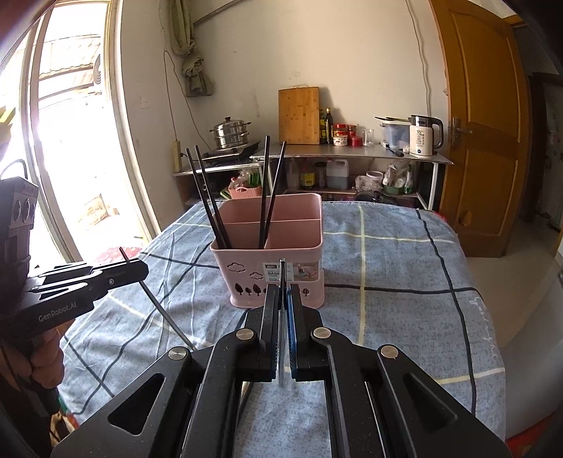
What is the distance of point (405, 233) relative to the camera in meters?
0.424

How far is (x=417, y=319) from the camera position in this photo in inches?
9.61

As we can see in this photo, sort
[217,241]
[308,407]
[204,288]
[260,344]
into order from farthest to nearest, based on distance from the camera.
[204,288], [217,241], [308,407], [260,344]

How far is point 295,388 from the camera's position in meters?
0.201

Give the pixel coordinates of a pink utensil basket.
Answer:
(271,246)

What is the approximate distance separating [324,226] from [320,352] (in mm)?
432

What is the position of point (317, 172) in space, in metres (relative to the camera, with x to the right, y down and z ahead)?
(0.272, -0.459, 1.500)

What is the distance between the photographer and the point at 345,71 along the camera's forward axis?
44.63 inches

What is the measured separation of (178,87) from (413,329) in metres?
1.877

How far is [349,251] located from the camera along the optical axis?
0.398m

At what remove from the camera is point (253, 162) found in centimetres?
122.6

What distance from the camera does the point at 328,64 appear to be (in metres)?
1.140

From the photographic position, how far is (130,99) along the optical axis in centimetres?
91.5

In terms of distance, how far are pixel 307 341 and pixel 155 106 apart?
64.75 inches

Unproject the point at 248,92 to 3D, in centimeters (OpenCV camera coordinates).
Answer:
(-24.3, -112.4, 140.5)

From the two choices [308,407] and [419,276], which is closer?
[308,407]

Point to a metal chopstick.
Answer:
(282, 338)

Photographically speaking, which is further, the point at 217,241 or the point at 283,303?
the point at 217,241

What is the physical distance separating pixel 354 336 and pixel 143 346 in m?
0.310
